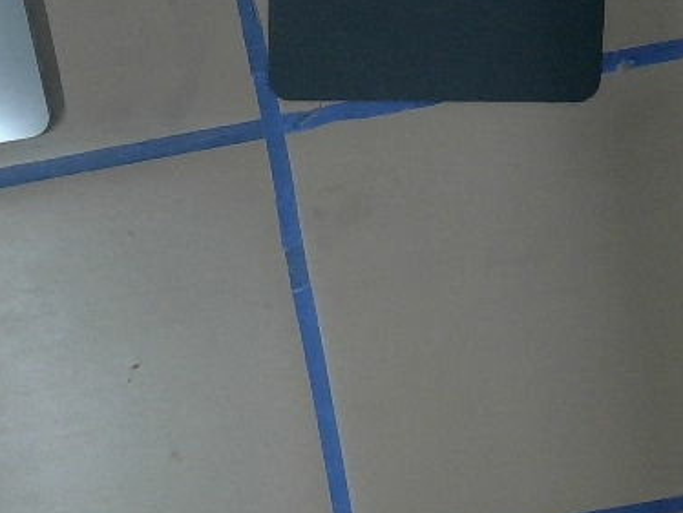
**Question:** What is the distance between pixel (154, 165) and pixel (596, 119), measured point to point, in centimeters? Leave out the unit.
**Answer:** 22.2

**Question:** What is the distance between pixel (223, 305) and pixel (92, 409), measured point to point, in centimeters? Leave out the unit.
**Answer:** 9.0

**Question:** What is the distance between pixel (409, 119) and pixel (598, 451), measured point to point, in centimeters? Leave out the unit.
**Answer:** 20.3

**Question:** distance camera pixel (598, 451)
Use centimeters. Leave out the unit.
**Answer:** 45.9

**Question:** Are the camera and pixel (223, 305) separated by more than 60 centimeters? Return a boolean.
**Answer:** False

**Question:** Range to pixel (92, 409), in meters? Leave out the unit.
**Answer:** 0.439

